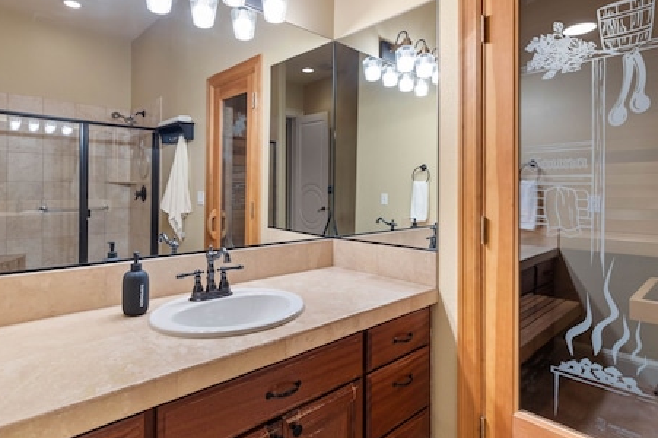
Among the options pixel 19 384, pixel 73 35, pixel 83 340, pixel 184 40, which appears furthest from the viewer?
pixel 184 40

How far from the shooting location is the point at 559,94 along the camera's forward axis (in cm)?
142

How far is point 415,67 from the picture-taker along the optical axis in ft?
5.93

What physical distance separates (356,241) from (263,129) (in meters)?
0.76

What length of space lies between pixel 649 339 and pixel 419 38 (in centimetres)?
141

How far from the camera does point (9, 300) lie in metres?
1.17

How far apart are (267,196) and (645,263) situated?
150 cm

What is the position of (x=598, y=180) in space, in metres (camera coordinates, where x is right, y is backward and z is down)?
(0.91, -1.37, -0.14)

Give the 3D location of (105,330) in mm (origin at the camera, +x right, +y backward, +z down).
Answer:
(-670, -1148, 330)

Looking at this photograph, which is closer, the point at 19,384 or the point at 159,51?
the point at 19,384

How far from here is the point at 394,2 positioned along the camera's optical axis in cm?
182

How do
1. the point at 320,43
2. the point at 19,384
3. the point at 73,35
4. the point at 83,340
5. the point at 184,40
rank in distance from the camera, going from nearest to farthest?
the point at 19,384
the point at 83,340
the point at 73,35
the point at 184,40
the point at 320,43

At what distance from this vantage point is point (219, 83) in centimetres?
171

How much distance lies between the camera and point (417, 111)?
1.82 m

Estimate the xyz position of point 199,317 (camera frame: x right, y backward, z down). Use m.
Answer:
(-0.48, -1.41, 0.35)

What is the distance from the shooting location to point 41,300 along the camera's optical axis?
1225mm

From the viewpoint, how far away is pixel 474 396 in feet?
5.41

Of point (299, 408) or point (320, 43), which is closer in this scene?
point (299, 408)

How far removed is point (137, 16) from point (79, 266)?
96 cm

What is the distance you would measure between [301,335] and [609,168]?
3.77 ft

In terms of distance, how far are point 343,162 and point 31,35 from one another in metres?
1.50

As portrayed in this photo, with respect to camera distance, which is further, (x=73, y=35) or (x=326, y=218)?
(x=326, y=218)

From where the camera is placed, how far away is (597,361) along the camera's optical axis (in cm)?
141
